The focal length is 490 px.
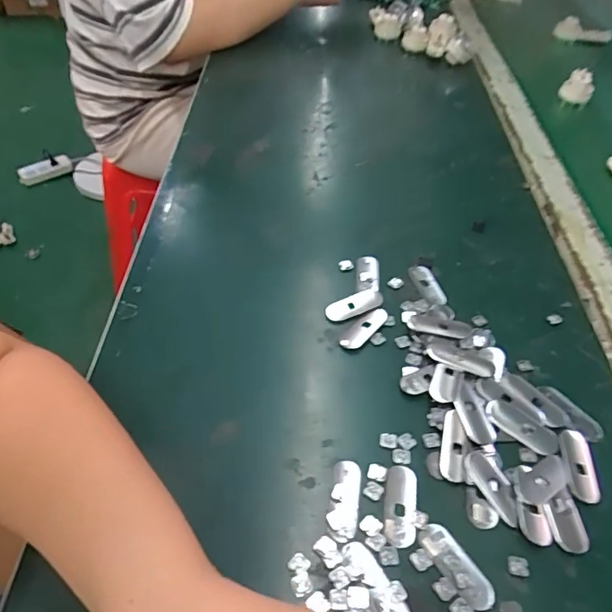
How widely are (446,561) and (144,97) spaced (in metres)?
0.84

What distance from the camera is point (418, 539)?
0.29m

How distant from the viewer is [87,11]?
76.1cm

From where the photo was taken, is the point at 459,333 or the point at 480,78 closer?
the point at 459,333

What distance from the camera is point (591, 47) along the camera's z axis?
860 mm

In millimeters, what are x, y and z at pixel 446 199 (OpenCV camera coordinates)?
(148, -111, 520)

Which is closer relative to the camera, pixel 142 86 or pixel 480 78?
pixel 480 78

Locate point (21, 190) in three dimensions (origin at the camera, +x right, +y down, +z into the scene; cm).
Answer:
(-90.2, -36.4, 152.5)

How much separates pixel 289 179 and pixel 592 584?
0.43m

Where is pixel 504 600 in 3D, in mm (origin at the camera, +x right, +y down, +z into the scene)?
(112, 166, 273)

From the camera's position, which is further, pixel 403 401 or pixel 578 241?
pixel 578 241

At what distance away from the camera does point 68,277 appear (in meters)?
1.39

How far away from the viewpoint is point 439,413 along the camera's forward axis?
34.2cm

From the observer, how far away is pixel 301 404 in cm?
34.7

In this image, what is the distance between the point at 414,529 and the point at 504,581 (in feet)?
0.18

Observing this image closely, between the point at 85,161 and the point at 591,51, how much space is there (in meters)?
1.35

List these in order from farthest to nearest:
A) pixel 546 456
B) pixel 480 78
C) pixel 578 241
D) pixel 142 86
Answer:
pixel 142 86 → pixel 480 78 → pixel 578 241 → pixel 546 456

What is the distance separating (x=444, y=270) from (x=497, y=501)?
0.21 meters

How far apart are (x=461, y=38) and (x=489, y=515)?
2.245ft

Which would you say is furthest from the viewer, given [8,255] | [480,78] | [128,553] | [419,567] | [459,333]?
[8,255]

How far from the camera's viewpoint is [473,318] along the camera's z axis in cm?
41.1

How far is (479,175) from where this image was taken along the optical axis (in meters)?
0.56

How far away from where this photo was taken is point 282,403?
34.7 cm
